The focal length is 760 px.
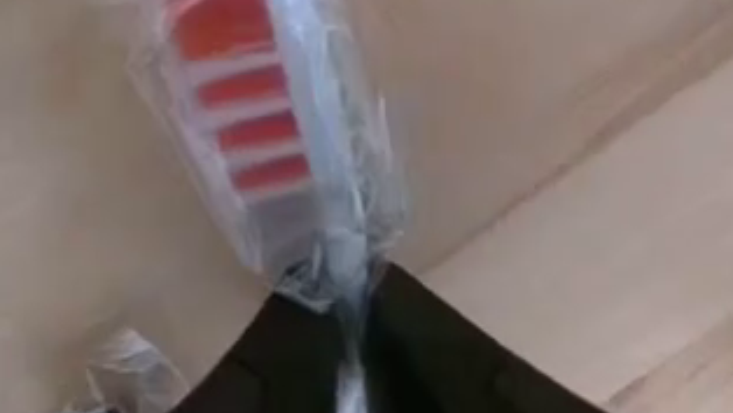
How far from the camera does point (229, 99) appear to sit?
0.280 ft

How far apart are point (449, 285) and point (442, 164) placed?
2.1cm

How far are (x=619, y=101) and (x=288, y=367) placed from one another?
6.5cm

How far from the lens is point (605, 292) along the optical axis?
12.8 centimetres

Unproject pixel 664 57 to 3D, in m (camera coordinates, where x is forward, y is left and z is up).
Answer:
(0.110, -0.041, 0.021)

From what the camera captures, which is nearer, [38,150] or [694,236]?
[38,150]

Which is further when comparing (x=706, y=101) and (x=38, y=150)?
(x=706, y=101)

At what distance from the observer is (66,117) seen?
3.37 inches

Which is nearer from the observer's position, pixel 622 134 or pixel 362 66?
pixel 362 66

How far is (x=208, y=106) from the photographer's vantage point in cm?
8.5

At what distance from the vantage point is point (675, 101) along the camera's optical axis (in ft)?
0.375

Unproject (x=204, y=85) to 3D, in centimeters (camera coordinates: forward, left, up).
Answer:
(8.4, 1.9, 1.4)

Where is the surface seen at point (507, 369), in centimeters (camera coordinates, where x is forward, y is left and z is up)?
(7.5, -1.3, -1.5)

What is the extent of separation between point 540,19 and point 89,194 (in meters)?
0.062

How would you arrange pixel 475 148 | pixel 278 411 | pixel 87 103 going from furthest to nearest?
pixel 475 148, pixel 87 103, pixel 278 411

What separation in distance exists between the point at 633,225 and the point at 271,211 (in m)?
0.061

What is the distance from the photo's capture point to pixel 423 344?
8.0 cm

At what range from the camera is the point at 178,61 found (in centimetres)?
8.3

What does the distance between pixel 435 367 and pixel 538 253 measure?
0.050 m

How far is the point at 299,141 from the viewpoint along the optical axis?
8.9 centimetres

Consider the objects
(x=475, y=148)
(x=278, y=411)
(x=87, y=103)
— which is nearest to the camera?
(x=278, y=411)

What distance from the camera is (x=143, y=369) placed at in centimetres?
10.6

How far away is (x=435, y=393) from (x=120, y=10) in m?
0.052
